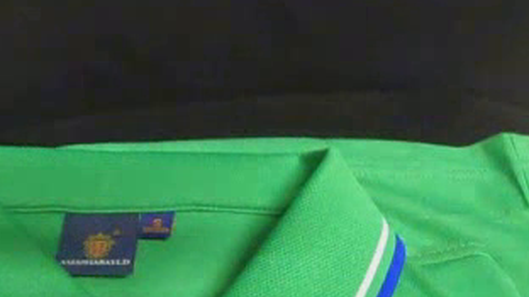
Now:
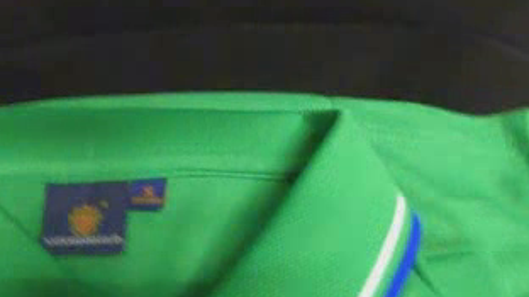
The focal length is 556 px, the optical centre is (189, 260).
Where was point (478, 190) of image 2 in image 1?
[467, 207]
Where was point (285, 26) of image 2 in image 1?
[283, 94]
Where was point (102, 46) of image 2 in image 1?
[110, 119]
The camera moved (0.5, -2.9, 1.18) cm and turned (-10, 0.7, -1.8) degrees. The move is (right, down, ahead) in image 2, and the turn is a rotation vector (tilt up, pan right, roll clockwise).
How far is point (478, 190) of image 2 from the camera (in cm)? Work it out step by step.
Same point in image 1: (467, 207)
Lens distortion: too large to triangulate
Estimated depth ≈ 23.2 cm
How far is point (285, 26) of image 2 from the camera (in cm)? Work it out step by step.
Same point in image 1: (283, 94)
Lens distortion: too large to triangulate
Estimated depth ≈ 66.0 cm
